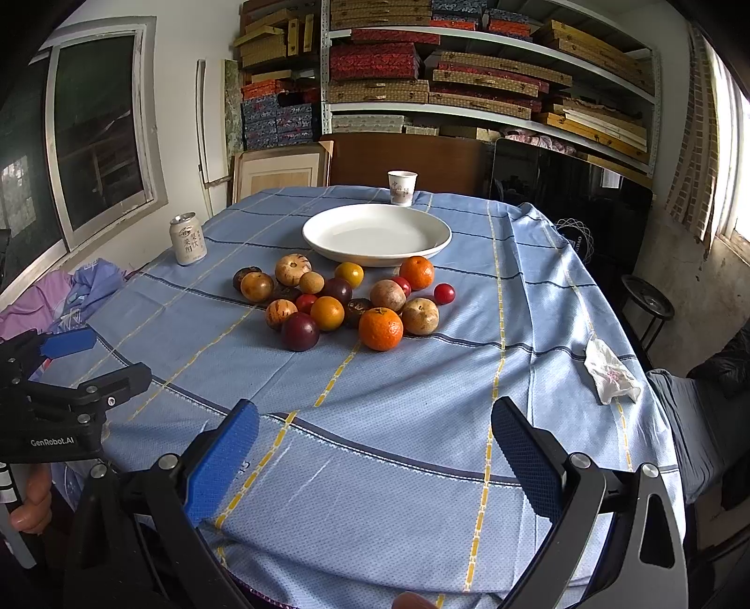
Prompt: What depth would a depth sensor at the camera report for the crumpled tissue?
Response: Depth: 24.9 cm.

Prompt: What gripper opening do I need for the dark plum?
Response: About 4.1 cm across.

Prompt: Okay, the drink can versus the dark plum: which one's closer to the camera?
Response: The dark plum is closer.

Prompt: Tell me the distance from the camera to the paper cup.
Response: About 65.6 cm.

